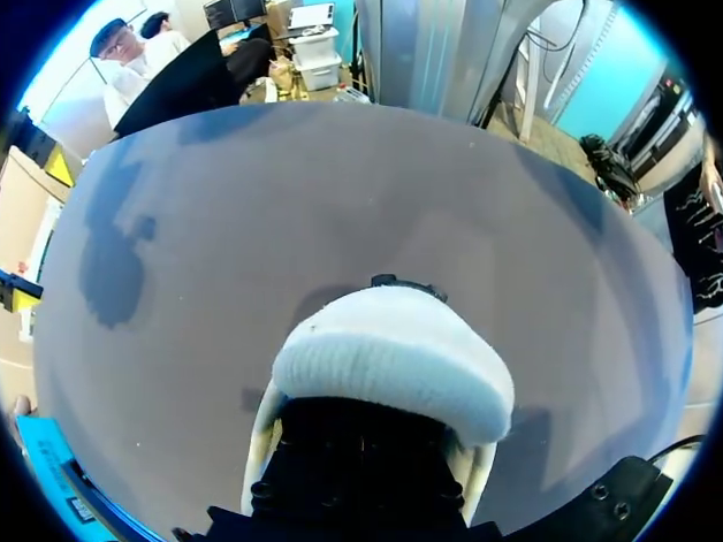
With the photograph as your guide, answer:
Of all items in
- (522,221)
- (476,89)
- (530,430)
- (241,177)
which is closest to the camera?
(530,430)

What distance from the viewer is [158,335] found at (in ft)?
0.47

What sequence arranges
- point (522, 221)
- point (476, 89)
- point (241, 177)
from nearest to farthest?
point (522, 221) → point (241, 177) → point (476, 89)

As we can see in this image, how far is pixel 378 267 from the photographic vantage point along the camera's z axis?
0.518 feet

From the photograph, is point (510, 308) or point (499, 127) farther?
point (499, 127)

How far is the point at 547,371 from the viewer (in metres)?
0.13

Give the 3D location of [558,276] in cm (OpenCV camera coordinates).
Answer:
(16.2, 0.3, 15.1)

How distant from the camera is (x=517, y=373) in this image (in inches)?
5.16

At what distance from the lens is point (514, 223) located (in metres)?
0.17

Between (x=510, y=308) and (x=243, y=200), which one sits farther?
(x=243, y=200)

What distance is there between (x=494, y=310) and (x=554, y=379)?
3.15 inches

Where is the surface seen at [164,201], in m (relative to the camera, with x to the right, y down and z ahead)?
(-0.209, -0.075, 0.188)

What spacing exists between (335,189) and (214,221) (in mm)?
105

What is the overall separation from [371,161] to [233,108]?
217mm

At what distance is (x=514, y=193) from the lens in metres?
0.18

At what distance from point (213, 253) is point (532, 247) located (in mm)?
252

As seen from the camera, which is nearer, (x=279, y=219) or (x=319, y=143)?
(x=279, y=219)

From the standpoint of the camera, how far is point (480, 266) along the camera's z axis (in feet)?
0.51

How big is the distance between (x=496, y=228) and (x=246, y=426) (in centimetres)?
23.0

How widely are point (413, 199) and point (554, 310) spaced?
0.463 ft

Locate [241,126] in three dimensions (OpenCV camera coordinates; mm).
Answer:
(-135, -165, 215)

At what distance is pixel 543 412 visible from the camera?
0.12 m

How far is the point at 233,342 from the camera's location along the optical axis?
0.14 meters
